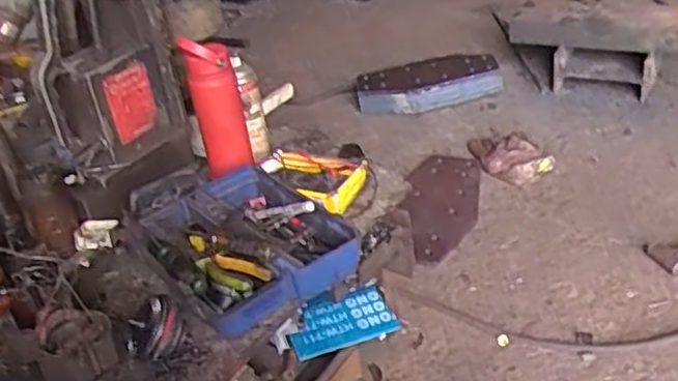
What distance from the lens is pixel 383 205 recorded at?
1.142 metres

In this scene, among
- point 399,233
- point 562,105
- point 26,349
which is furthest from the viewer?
point 562,105

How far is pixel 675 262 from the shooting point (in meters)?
1.388

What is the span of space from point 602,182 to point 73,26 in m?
1.170

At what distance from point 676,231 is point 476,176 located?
44.8 centimetres

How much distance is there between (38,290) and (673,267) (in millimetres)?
1116

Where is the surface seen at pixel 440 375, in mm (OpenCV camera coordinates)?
(172, 314, 1228)

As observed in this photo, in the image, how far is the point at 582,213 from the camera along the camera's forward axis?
1.552 m

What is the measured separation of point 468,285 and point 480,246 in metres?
0.117

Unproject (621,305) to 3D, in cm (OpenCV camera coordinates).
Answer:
(51.5, 21.1, 131.8)

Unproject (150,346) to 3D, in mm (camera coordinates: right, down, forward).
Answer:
(-230, 191, 884)

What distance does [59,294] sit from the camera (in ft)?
2.930

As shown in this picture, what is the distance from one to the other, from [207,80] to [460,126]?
0.950 m

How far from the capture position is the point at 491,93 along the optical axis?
1998 millimetres

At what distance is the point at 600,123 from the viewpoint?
1.881 meters

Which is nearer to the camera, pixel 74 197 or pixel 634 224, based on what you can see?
pixel 74 197

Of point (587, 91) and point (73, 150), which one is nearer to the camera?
point (73, 150)

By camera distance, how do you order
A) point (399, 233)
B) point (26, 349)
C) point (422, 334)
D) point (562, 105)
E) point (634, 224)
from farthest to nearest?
point (562, 105) > point (634, 224) > point (422, 334) > point (399, 233) > point (26, 349)

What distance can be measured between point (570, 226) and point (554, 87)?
0.657 meters

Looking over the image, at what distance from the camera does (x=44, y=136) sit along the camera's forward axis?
4.034 ft

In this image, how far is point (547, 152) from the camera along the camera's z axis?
174.9cm

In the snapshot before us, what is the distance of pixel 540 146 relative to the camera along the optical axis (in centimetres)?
175.8

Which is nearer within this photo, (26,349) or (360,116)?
(26,349)
